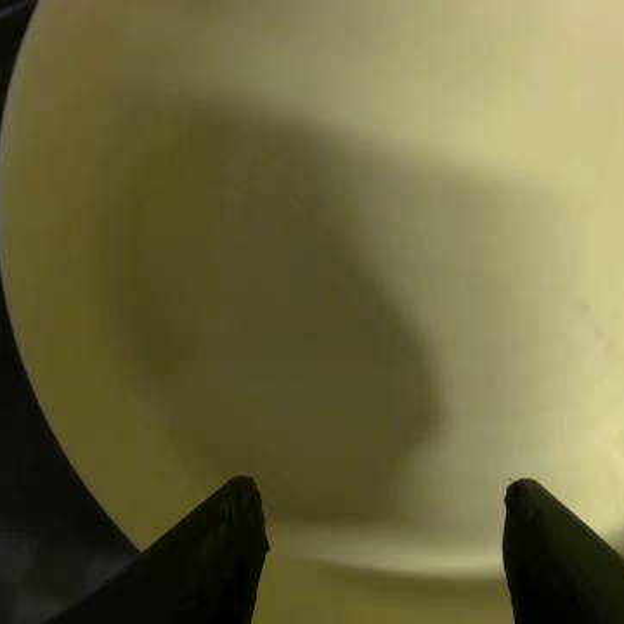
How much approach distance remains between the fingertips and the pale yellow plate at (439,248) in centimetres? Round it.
5 cm

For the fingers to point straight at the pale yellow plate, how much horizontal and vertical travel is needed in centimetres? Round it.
1 cm to the right; 3 cm up

